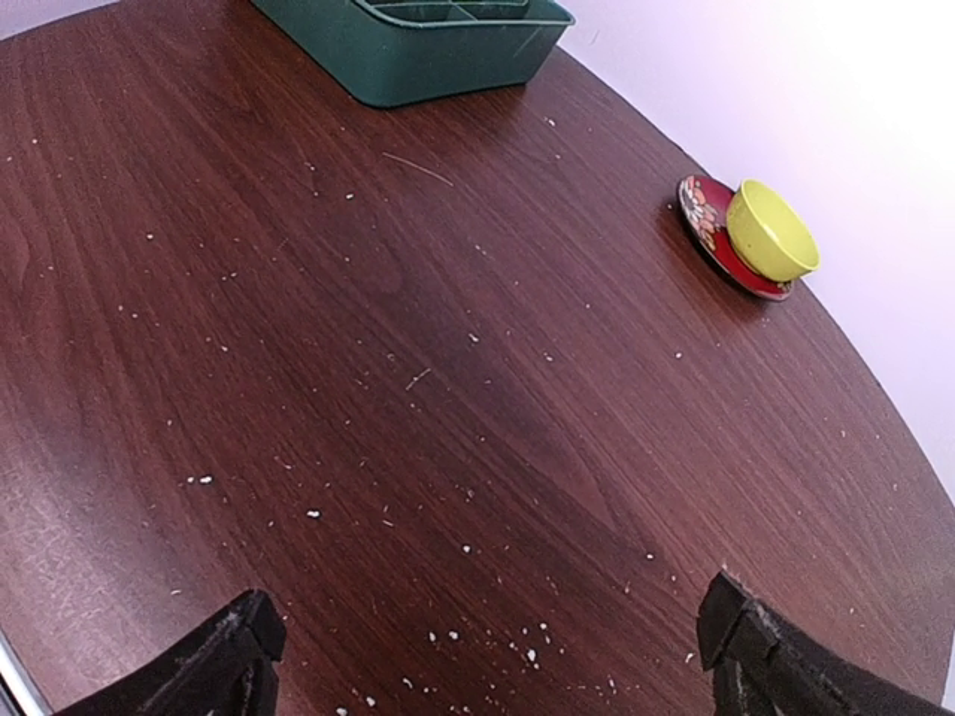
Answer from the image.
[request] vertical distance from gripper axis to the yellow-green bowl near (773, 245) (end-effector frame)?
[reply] up 19 millimeters
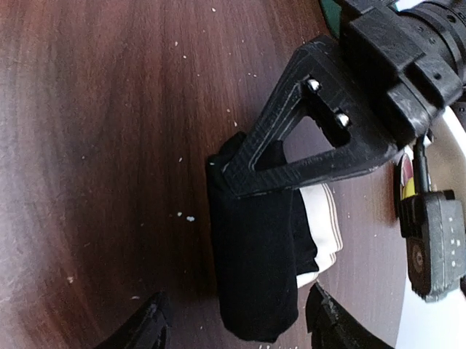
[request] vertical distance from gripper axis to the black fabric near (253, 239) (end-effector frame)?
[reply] up 10 millimeters
